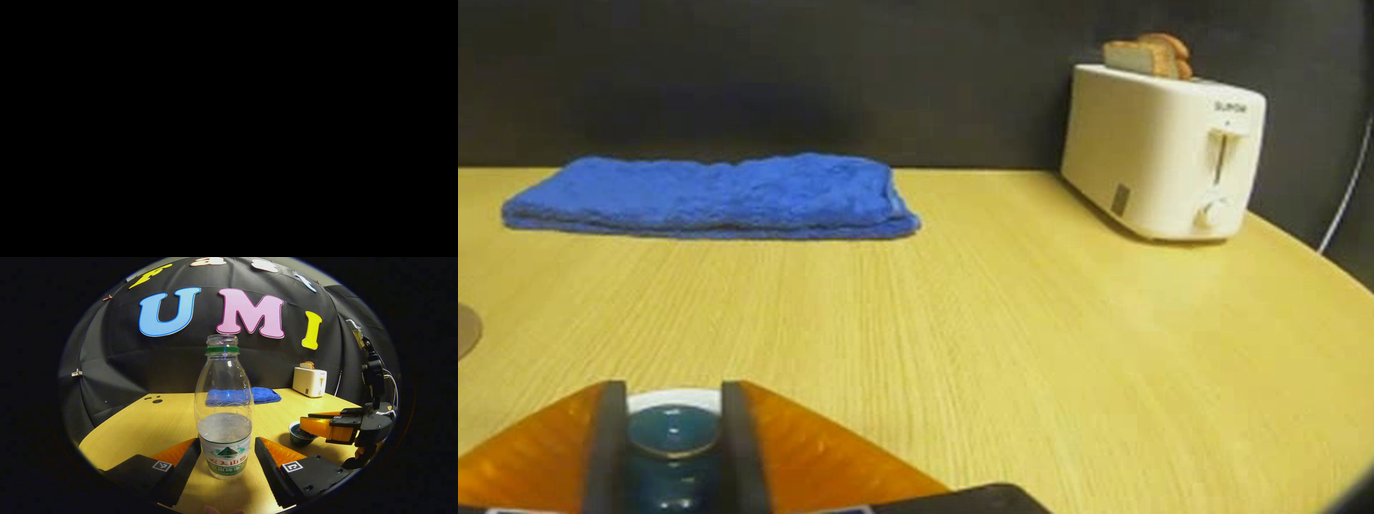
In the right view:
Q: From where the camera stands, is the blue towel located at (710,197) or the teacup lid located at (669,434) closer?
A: the teacup lid
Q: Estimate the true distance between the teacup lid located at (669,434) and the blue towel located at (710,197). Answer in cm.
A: about 37.1 centimetres
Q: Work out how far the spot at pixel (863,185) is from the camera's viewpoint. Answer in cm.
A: about 50.4 centimetres
